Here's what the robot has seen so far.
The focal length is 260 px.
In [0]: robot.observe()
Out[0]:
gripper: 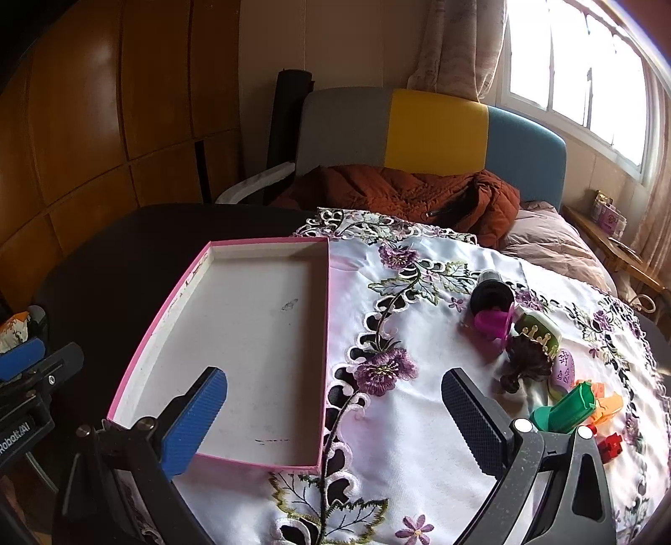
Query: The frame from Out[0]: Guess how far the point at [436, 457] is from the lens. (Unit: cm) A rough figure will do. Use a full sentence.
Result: The photo places the point at [436, 457] at a depth of 16 cm.
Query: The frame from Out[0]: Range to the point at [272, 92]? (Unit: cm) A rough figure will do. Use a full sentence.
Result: The distance between the lens and the point at [272, 92] is 106 cm.
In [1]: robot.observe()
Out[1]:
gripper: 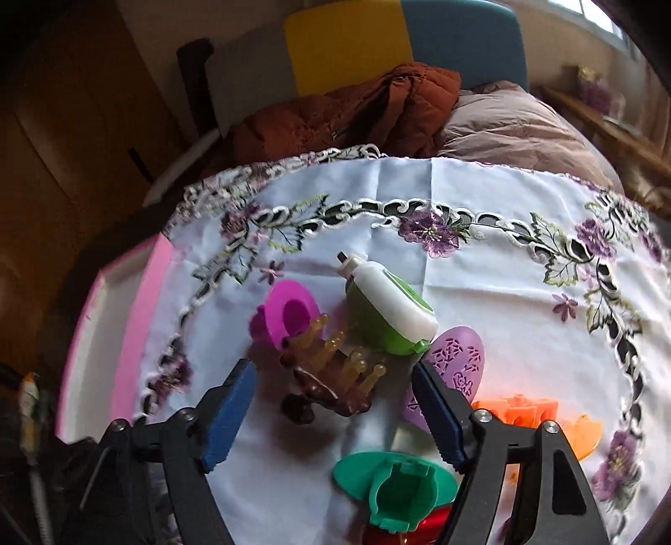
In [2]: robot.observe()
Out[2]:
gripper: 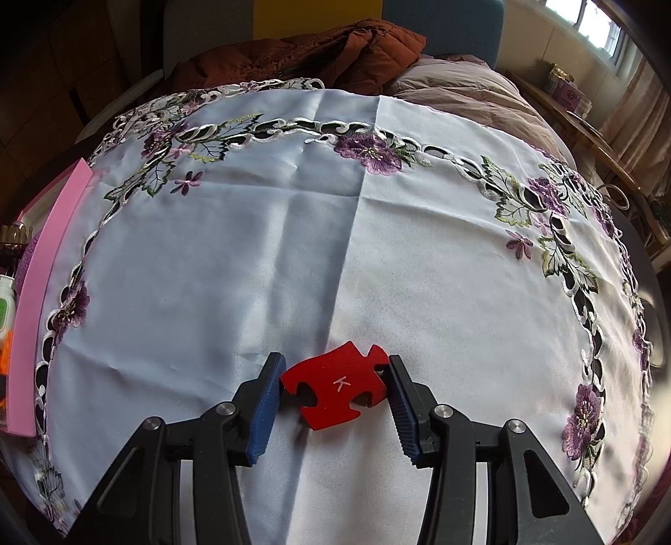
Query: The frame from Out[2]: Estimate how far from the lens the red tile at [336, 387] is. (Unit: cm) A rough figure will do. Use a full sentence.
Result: The range from the camera to the red tile at [336, 387] is 11 cm.
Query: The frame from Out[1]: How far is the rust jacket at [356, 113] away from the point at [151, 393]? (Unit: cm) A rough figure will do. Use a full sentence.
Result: A straight line from the rust jacket at [356, 113] to the point at [151, 393] would be 62 cm long.
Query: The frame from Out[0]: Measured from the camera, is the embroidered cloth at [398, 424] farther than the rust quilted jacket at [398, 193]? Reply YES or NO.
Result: NO
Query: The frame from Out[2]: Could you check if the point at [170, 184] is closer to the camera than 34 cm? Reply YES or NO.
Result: YES
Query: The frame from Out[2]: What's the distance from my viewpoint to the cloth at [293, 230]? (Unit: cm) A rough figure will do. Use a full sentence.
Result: Measured from the camera, the cloth at [293, 230] is 15 cm away.
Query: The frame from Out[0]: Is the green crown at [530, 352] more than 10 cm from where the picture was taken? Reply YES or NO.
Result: YES
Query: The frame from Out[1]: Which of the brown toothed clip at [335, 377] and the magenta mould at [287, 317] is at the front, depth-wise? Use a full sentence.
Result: Checking the brown toothed clip at [335, 377] against the magenta mould at [287, 317], the one with less depth is the brown toothed clip.
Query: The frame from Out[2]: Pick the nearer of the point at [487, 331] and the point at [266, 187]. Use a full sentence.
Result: Of the point at [487, 331] and the point at [266, 187], the lower depth value goes to the point at [487, 331].
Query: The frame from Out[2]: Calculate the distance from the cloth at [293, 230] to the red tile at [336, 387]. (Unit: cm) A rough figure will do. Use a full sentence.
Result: The distance separating the cloth at [293, 230] and the red tile at [336, 387] is roughly 10 cm.
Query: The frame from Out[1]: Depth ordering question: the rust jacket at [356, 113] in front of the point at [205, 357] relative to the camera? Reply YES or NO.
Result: NO
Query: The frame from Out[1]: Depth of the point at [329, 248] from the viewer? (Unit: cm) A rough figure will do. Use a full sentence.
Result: The range from the camera to the point at [329, 248] is 24 cm.
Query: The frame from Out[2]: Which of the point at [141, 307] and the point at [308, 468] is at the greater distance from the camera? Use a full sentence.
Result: Between the point at [308, 468] and the point at [141, 307], the one that lies farther from the camera is the point at [141, 307].
